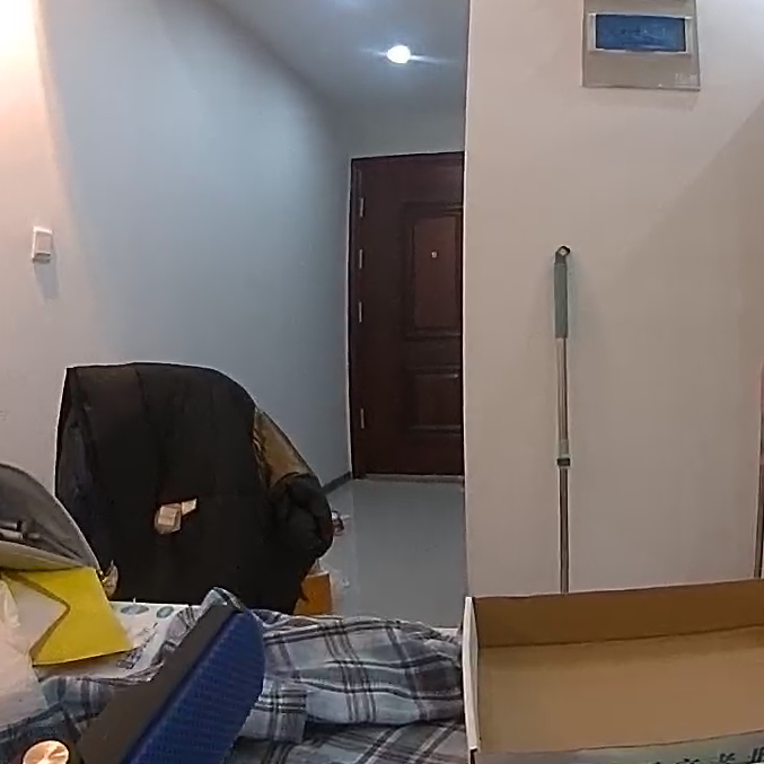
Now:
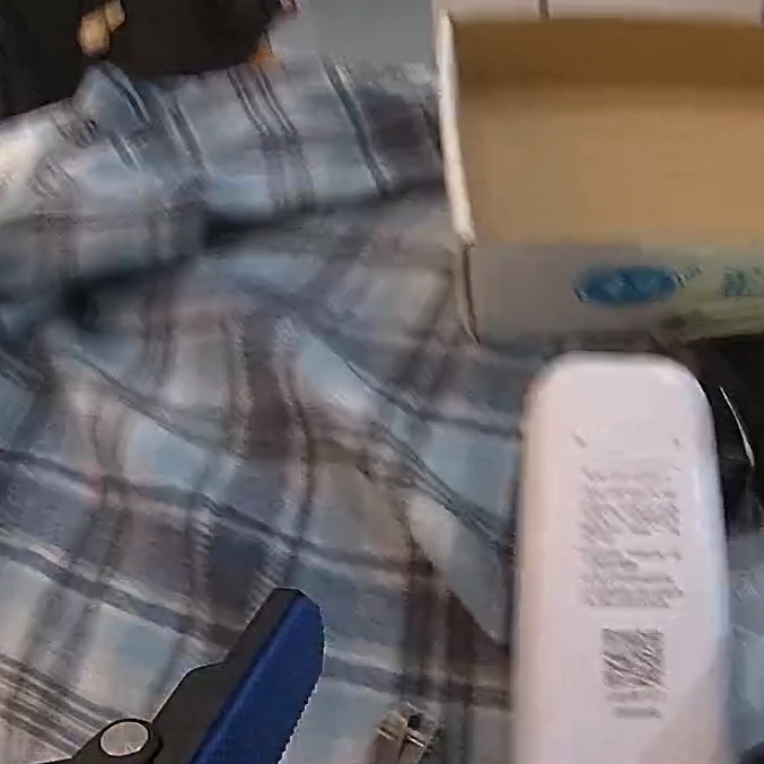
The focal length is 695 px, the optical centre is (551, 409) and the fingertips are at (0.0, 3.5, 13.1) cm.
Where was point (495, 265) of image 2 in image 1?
out of view
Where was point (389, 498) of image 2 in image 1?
out of view
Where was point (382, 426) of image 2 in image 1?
out of view
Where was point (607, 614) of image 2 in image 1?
out of view
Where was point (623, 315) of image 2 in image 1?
out of view
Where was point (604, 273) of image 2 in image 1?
out of view
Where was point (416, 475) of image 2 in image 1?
out of view
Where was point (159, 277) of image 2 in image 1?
[272, 750]
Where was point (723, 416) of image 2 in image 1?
out of view
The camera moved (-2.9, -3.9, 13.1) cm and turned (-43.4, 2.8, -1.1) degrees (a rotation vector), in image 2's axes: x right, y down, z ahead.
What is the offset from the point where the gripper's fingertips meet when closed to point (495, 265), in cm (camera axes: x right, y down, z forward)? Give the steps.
In image 1: out of view, so can't triangulate
Depth ≈ 18.4 cm
Right of the camera = (x - centre x) × depth / focal length = (495 - 551) × 18.4 / 695 = -1.5 cm
Down from the camera = (y - centre y) × depth / focal length = (265 - 409) × 18.4 / 695 = -3.8 cm
From the fingertips = (right, down, depth) - fingertips = (-1.5, -3.8, 18.4) - (0.0, 3.5, 13.1) = (-1.5, -7.3, 5.3) cm
If I closed now, would that point be between the fingertips? no
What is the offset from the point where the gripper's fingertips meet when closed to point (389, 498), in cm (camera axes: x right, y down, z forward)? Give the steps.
In image 1: out of view, so can't triangulate
Depth ≈ 15.6 cm
Right of the camera = (x - centre x) × depth / focal length = (389 - 551) × 15.6 / 695 = -3.6 cm
Down from the camera = (y - centre y) × depth / focal length = (498 - 409) × 15.6 / 695 = 2.0 cm
From the fingertips = (right, down, depth) - fingertips = (-3.6, 2.0, 15.6) - (0.0, 3.5, 13.1) = (-3.6, -1.5, 2.5) cm
If I closed now, would that point be between the fingertips? no
